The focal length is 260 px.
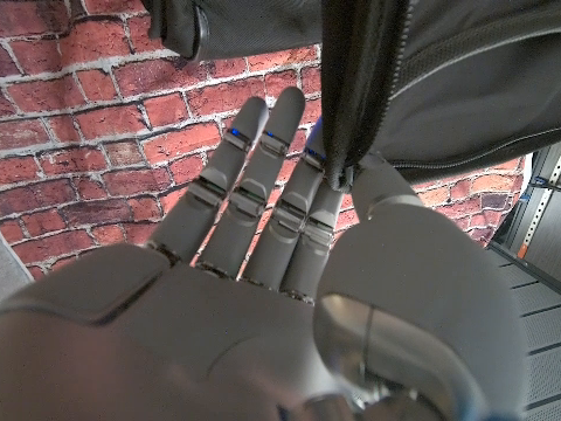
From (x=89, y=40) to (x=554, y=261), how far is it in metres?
2.65

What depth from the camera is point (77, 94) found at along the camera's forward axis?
0.60m

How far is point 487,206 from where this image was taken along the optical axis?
95.6 cm

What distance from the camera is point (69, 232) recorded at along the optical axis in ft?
2.43

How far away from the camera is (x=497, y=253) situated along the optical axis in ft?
6.82

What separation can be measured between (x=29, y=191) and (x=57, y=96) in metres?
0.25

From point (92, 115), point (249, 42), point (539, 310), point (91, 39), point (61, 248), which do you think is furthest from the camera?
point (539, 310)

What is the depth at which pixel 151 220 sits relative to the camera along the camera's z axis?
717mm

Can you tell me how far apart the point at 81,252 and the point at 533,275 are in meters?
2.68

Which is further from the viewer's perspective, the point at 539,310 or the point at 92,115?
the point at 539,310

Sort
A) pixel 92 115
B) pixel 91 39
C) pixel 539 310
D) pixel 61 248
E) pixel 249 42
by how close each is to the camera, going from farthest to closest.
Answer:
pixel 539 310, pixel 61 248, pixel 92 115, pixel 91 39, pixel 249 42

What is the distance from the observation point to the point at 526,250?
1902mm

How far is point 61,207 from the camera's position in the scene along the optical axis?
71.7 cm

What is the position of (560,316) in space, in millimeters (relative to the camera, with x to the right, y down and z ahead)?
(1760, 614, 1552)

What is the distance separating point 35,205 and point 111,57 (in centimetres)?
43.1

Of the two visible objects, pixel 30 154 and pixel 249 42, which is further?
pixel 30 154

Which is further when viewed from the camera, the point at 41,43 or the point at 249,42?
the point at 41,43

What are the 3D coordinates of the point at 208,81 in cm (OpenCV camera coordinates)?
(-16.6, -27.7, 62.0)

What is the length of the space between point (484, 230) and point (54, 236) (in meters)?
1.46

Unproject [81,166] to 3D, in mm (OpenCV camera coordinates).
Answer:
(-503, -102, 680)

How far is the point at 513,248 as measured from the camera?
6.556 ft

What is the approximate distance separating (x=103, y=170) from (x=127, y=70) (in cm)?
24.2

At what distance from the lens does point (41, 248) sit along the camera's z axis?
741mm
